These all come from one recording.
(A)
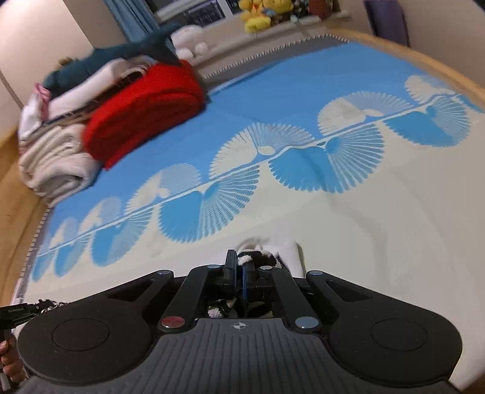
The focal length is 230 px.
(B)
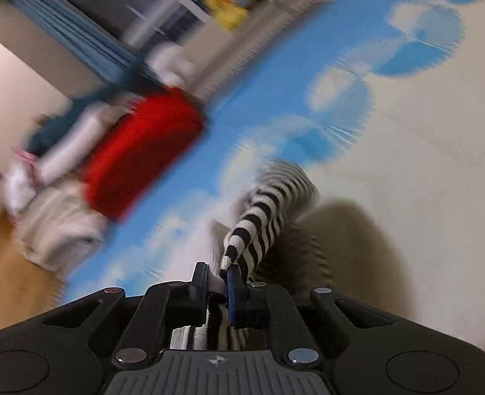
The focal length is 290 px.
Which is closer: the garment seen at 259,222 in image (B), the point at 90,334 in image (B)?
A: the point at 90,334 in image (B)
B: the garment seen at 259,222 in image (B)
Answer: A
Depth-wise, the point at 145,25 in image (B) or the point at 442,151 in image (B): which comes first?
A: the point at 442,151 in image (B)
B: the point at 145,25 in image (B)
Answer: A
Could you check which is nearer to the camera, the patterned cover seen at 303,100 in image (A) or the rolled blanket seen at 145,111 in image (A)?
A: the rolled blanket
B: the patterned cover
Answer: B
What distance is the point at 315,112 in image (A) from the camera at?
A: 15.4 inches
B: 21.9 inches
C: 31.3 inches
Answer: B
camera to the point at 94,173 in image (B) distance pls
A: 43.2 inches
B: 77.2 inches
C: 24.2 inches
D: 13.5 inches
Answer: A
